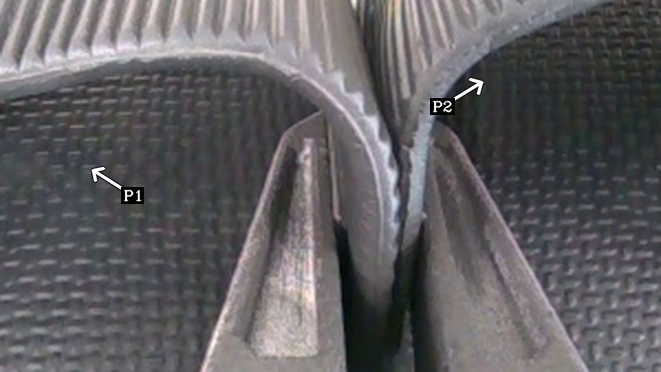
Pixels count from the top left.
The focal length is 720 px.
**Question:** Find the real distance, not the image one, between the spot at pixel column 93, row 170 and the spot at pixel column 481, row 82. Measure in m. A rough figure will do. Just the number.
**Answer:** 0.07

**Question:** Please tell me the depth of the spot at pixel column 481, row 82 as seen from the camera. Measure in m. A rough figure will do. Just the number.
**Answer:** 0.13

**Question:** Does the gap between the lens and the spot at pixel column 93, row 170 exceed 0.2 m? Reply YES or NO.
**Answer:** NO.

